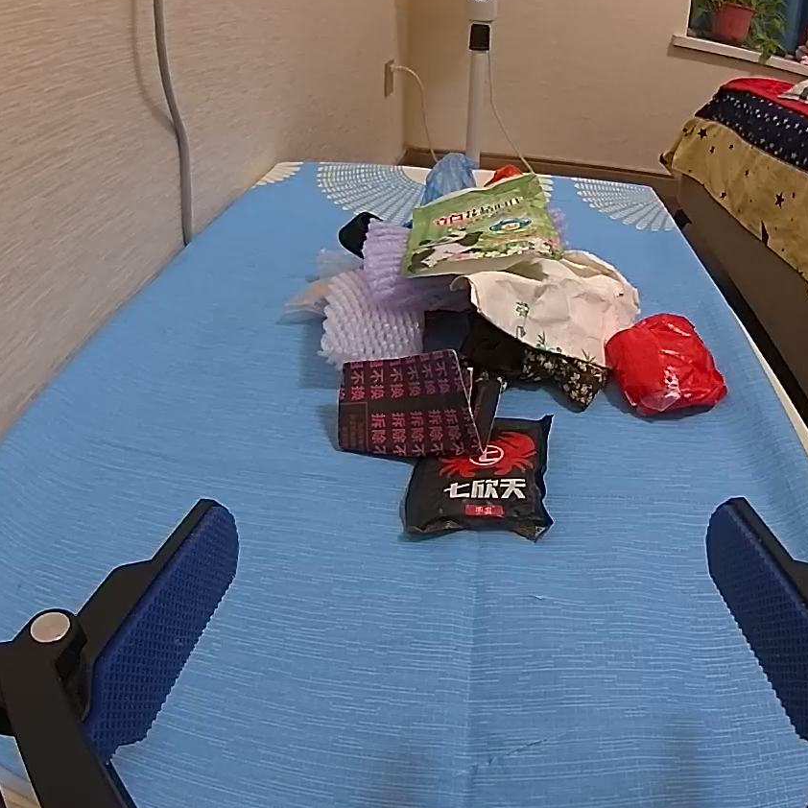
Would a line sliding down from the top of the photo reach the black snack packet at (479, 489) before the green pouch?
no
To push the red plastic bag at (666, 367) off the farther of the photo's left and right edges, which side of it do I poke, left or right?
right
